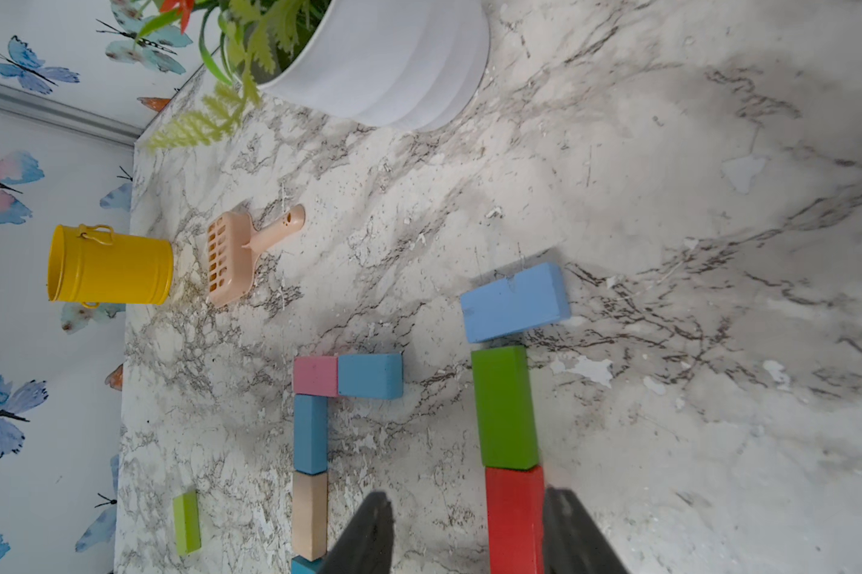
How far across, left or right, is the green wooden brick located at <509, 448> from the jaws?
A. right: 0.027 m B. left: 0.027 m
A
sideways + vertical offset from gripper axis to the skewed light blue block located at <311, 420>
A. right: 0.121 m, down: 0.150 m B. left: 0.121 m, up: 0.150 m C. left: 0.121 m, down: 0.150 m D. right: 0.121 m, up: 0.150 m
C
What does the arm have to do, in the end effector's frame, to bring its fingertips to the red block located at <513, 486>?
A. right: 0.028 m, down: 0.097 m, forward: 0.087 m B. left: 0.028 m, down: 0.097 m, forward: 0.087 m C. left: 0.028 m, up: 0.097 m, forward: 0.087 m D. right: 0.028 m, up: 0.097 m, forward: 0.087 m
A
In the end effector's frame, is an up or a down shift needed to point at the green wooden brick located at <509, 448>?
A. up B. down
B
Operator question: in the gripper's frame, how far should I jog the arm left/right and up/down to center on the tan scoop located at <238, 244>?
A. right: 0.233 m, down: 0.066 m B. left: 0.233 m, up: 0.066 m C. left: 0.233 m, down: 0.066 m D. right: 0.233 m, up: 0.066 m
C
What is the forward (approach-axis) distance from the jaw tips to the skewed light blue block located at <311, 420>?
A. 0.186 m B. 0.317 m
A
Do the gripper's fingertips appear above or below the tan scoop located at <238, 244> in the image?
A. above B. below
B
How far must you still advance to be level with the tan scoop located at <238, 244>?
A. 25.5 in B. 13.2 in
B
